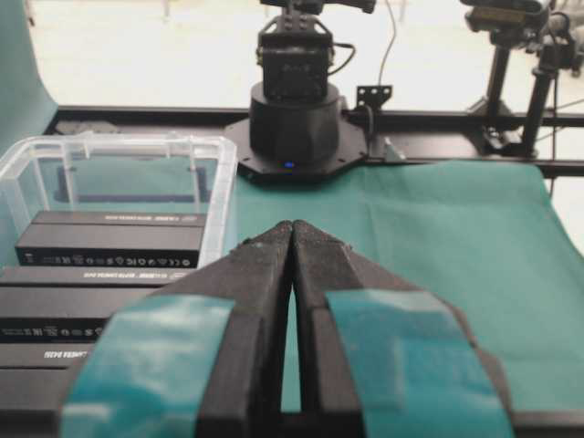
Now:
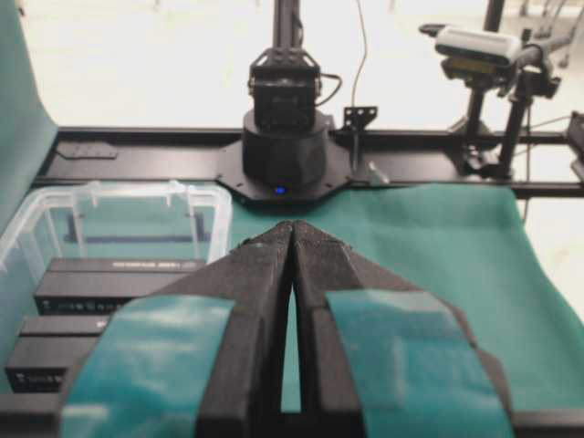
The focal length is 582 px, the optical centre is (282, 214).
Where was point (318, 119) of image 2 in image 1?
[330, 91]
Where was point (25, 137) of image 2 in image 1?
[22, 110]
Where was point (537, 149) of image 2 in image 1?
[564, 131]
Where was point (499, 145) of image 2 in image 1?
[521, 125]
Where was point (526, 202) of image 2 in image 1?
[552, 180]
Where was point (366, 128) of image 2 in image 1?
[381, 108]
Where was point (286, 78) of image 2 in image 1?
[297, 46]
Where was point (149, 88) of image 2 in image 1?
[157, 95]
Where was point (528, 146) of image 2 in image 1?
[554, 129]
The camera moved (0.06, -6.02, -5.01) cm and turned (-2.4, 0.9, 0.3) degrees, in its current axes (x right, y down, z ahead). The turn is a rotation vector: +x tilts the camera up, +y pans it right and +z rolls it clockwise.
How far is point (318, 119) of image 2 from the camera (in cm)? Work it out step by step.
Same point in image 1: (330, 91)
Lens distortion: small
With the camera's turn undone = (330, 91) rotated by (2.4, -0.9, -0.3) degrees = (321, 65)
Shift in y = 65 - 119 = -54 px
Pixels from centre = 65 - 214 = -149 px
Depth = (focal length · move down - pixels from centre · move ahead) / shift = (582 · (-6.02) - (-149) · (-5.01)) / (-54) = (-3503.64 - 746.49) / (-54) = -4250.13 / (-54) = 78.7 cm
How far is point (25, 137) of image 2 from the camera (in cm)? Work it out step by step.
Same point in image 1: (22, 110)
Lens distortion: small
With the camera's turn undone = (22, 110) rotated by (2.4, -0.9, -0.3) degrees = (8, 85)
Shift in y = 85 - 137 = -52 px
Pixels from centre = 85 - 214 = -129 px
Depth = (focal length · move down - pixels from centre · move ahead) / shift = (582 · (-6.02) - (-129) · (-5.01)) / (-52) = (-3503.64 - 646.29) / (-52) = -4149.93 / (-52) = 79.8 cm
